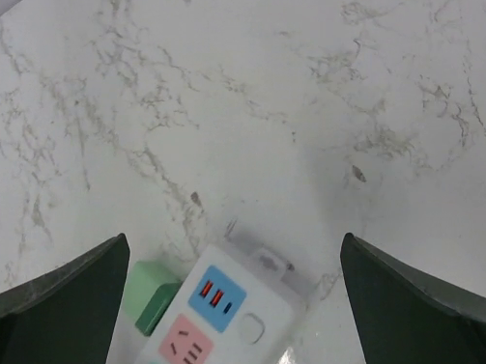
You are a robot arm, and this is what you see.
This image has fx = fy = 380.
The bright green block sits eleven inches from the camera.
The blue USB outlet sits ten inches from the camera.
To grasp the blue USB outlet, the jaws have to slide left.
